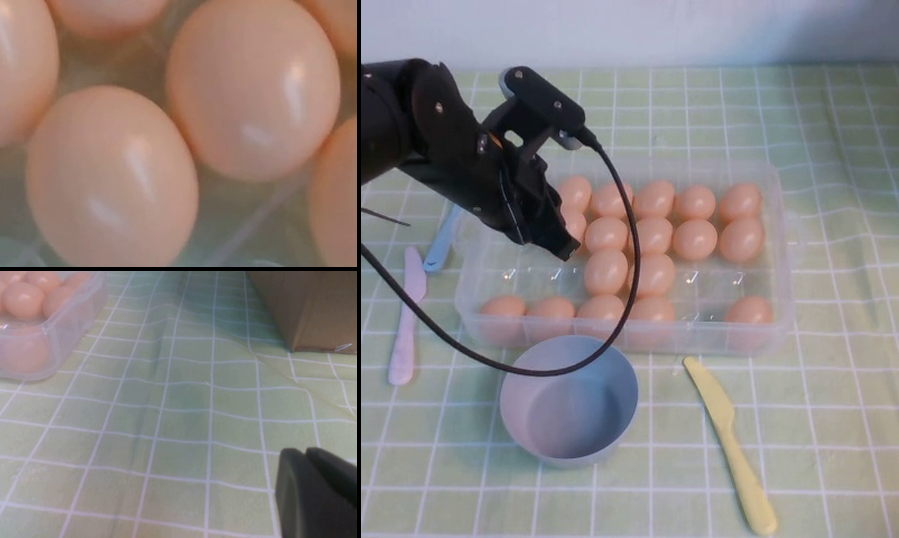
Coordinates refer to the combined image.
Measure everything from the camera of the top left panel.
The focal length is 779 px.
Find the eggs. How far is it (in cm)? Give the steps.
Location: (112, 181)
Edges: (26, 184), (197, 184)
Size in pixels = 197 - 26 = 171 px
Actual size: about 4.1 cm
Distance = focal length * actual size / size in pixels = 779 * 4.1 / 171 = 18.7 cm
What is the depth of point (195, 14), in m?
0.192
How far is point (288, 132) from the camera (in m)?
0.180
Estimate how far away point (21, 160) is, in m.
0.226
